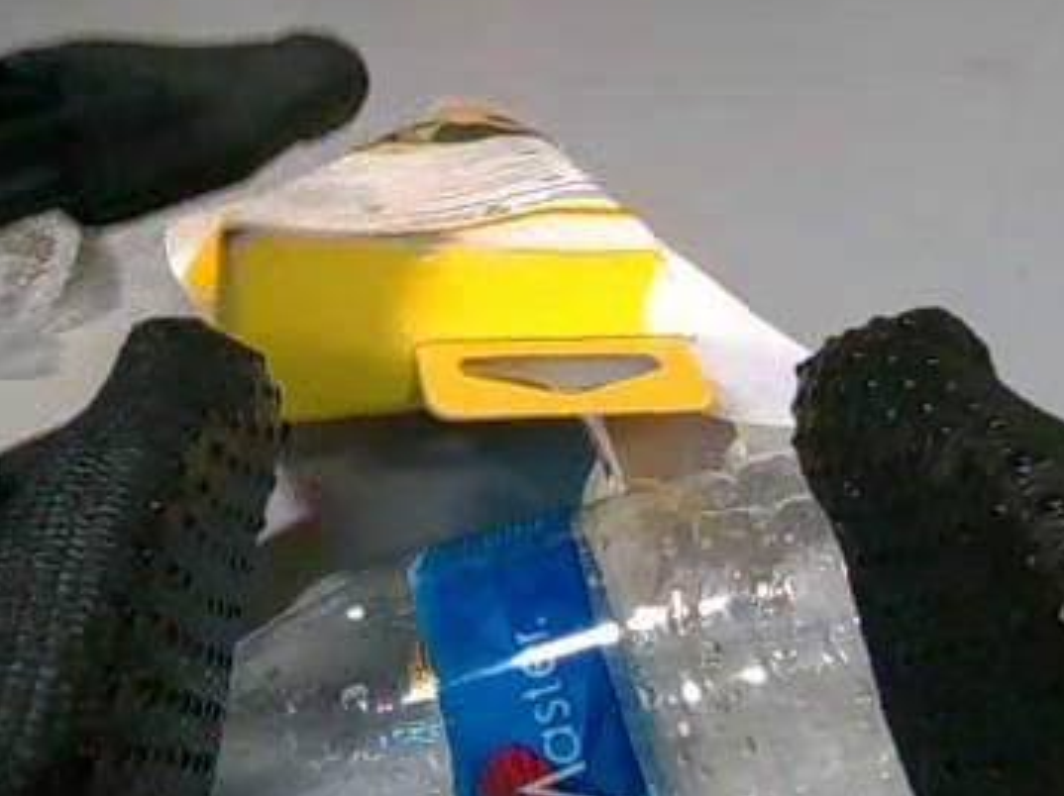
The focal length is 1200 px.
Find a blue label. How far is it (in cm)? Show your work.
Location: (518, 640)
Edges: (447, 728), (615, 689)
Size in pixels = sqrt((615 - 447)^2 + (728 - 689)^2) = 172 px
Real size: about 2.2 cm
Distance = focal length * real size / size in pixels = 1200 * 2.2 / 172 = 15.3 cm
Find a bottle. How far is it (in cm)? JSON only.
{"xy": [560, 702], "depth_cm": 15.4}
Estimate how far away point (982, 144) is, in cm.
34.2
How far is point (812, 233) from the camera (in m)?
0.314
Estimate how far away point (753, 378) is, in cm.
22.3
